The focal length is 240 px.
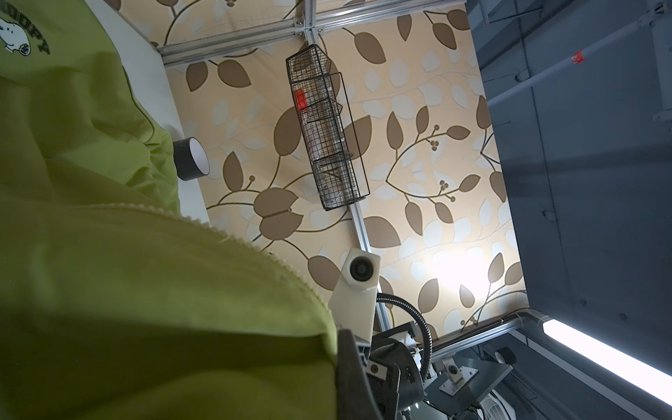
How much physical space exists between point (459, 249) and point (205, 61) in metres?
0.965

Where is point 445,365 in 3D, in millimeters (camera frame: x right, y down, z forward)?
(366, 485, 777)

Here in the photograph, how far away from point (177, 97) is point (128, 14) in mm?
189

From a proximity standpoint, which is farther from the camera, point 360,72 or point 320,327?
point 360,72

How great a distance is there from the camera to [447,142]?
769 millimetres

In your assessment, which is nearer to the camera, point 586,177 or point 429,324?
point 429,324

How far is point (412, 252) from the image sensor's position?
77.1cm

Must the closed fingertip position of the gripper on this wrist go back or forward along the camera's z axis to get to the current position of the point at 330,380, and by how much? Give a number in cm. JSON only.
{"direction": "back", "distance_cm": 2.7}

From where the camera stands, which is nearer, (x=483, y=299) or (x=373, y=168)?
(x=373, y=168)

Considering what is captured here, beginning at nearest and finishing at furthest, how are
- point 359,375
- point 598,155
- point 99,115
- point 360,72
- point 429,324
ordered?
point 359,375, point 99,115, point 360,72, point 429,324, point 598,155

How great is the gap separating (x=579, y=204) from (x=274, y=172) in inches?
120.86

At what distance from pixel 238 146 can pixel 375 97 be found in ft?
1.466

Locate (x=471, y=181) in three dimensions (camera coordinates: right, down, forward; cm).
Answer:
(45.6, -9.1, 78.3)

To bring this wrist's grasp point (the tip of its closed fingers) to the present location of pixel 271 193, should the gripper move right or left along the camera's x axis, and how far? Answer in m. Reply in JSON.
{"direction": "left", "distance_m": 0.196}

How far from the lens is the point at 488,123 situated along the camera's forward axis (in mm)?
785

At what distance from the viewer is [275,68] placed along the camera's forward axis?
0.703 metres

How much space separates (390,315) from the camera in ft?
2.515

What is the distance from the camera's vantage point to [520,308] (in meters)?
0.825

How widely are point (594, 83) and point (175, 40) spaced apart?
10.044ft

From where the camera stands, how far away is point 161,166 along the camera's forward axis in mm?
346

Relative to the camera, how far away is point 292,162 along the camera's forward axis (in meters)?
0.721

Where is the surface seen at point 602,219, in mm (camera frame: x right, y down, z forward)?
(2495, 80, 2172)

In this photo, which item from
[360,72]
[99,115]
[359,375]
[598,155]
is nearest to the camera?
[359,375]

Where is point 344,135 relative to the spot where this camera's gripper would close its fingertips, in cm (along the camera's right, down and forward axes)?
(2.6, -25.6, 59.1)

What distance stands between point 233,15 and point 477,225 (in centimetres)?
92.9

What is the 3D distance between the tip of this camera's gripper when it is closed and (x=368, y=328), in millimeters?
120

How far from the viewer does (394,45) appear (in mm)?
737
